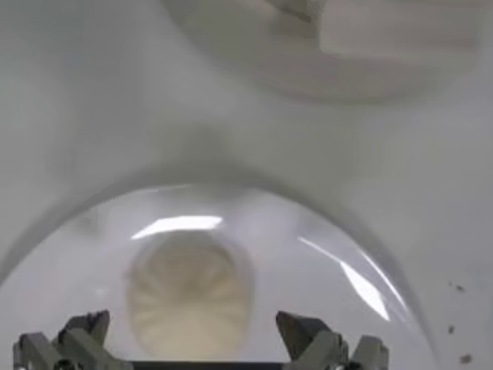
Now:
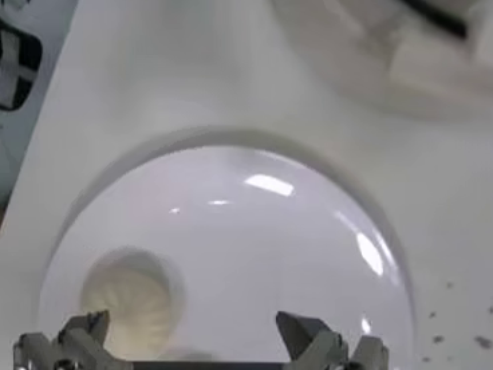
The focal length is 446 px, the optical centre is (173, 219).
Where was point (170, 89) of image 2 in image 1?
[72, 134]
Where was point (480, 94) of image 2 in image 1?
[437, 48]
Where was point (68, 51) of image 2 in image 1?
out of view
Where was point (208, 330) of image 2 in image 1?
out of view
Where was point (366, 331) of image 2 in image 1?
out of view
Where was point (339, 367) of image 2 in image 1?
on the gripper
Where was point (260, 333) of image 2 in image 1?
out of view
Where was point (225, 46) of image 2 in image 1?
[126, 71]
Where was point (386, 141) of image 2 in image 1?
[338, 137]
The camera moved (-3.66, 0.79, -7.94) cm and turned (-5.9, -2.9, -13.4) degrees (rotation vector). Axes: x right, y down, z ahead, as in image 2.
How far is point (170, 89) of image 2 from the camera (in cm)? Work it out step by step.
In image 1: (72, 134)
Lens distortion: small
Corrected for the turn = (72, 134) rotated by (5.9, 2.9, 13.4) degrees = (121, 68)
Parallax in x = 121 - 170 = -49 px
Pixels from centre = 121 - 173 = -52 px
Depth = (focal length · move right - pixels from centre · move ahead) / parallax = (446 · (-3.66) - (-52) · (-7.94)) / (-49) = (-1632.36 - 412.88) / (-49) = -2045.24 / (-49) = 41.7 cm
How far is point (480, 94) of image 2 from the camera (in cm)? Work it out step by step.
In image 1: (437, 48)
Lens distortion: small
Corrected for the turn = (437, 48) rotated by (5.9, 2.9, 13.4) degrees = (521, 61)
Parallax in x = 521 - 480 = 41 px
Pixels from centre = 521 - 173 = 348 px
Depth = (focal length · move right - pixels from centre · move ahead) / parallax = (446 · (-3.66) - 348 · (-7.94)) / 41 = (-1632.36 - (-2763.12)) / 41 = 1130.76 / 41 = 27.6 cm
